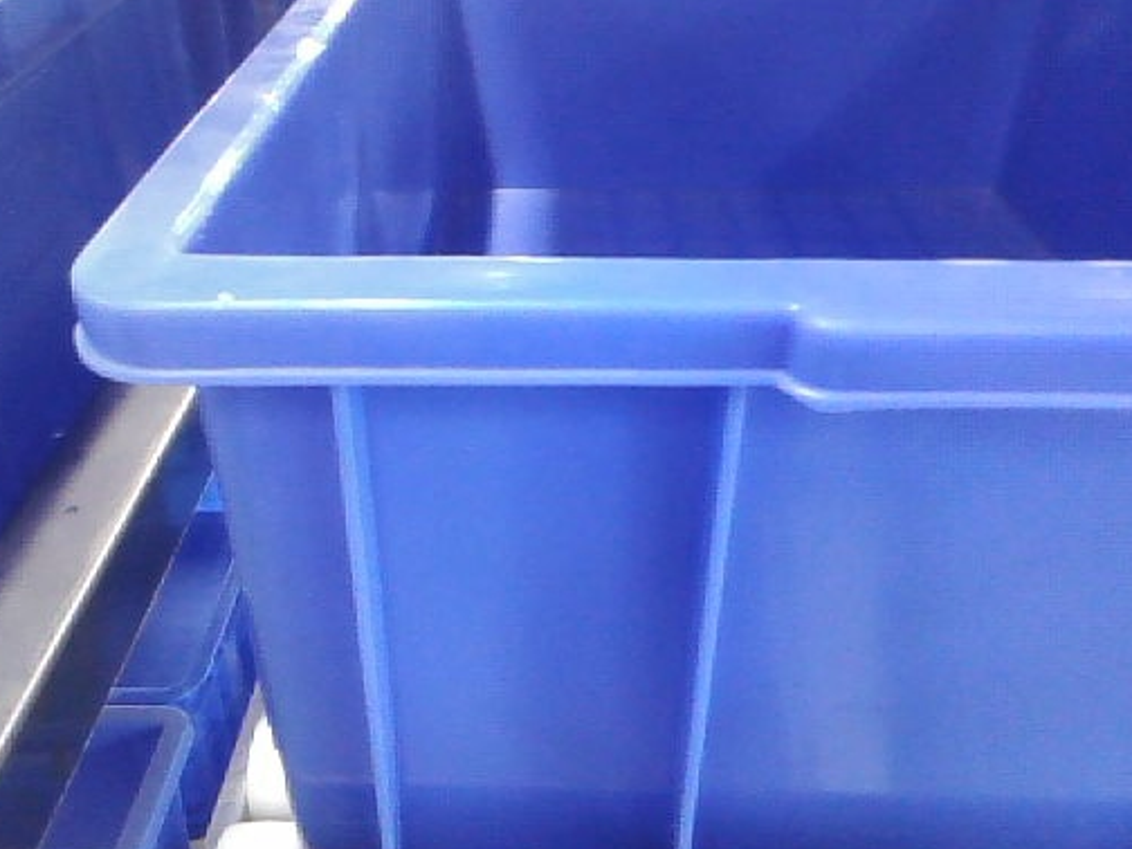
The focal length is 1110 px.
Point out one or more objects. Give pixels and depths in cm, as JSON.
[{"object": "large blue crate front", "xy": [825, 257], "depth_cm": 57.5}]
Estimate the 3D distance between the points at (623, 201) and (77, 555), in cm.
38.8
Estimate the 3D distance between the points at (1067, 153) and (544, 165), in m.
0.275
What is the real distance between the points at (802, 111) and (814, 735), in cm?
45.2
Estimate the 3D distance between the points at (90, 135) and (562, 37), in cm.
26.3
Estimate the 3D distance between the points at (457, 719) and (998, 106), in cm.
52.0
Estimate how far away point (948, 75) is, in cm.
61.0
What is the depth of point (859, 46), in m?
0.603
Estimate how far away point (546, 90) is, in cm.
61.9
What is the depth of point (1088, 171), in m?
0.527
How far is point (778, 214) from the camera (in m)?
0.610
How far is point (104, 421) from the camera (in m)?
0.407
